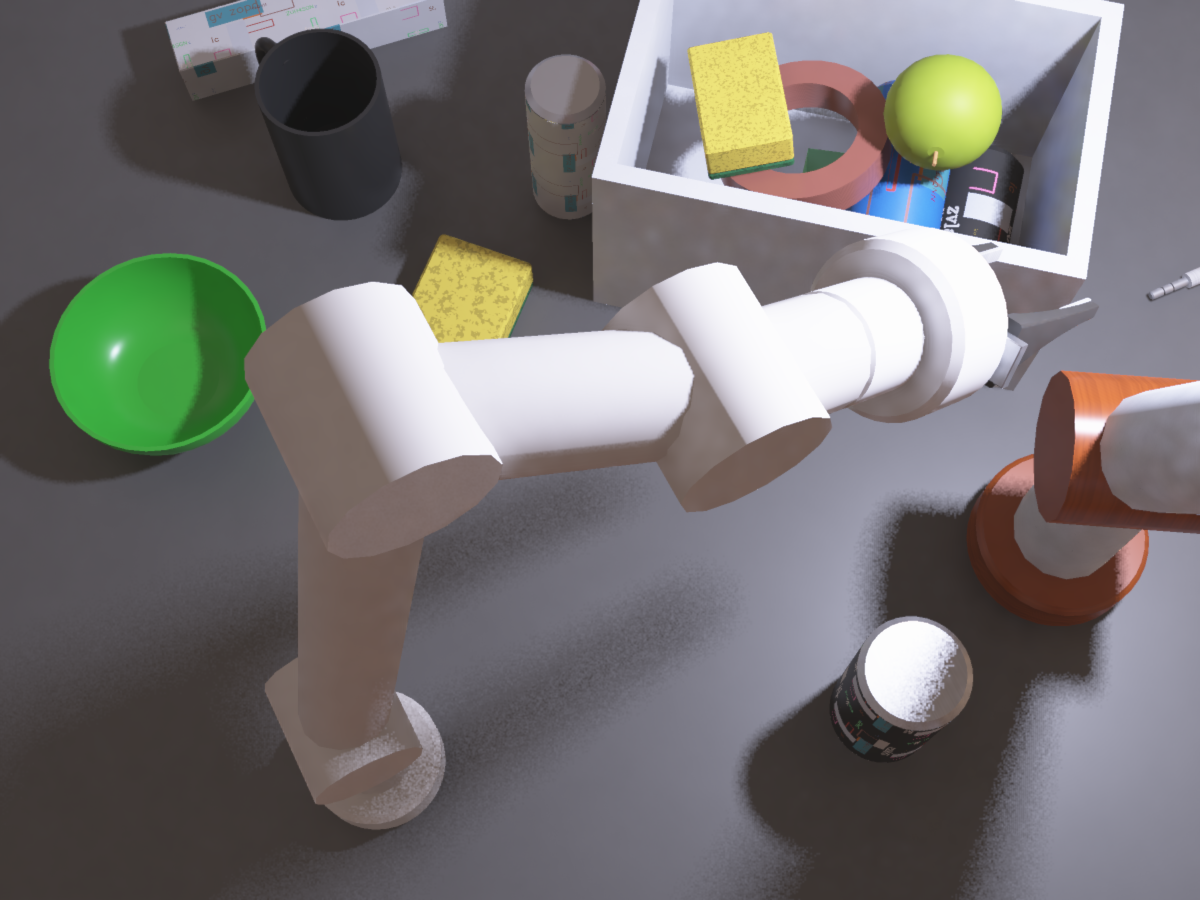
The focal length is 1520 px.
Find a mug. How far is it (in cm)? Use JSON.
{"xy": [326, 99], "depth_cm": 110.2}
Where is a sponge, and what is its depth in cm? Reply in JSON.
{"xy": [741, 106], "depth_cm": 96.9}
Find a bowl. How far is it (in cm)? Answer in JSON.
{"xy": [156, 354], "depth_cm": 106.4}
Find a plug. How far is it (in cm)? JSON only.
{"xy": [1184, 281], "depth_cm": 107.7}
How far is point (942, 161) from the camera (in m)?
0.95
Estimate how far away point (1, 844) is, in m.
0.95
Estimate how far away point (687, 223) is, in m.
0.95
